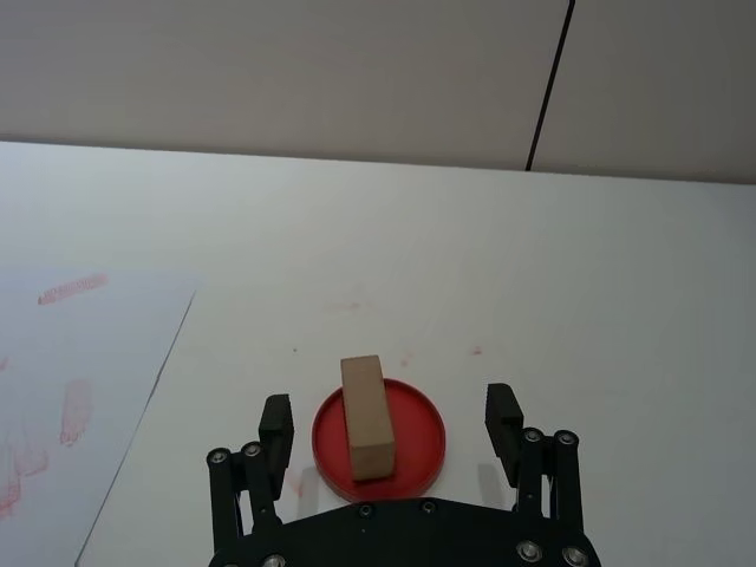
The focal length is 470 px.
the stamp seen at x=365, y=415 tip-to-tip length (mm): 59
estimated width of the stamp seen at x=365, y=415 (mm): 19
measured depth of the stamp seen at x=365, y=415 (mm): 207
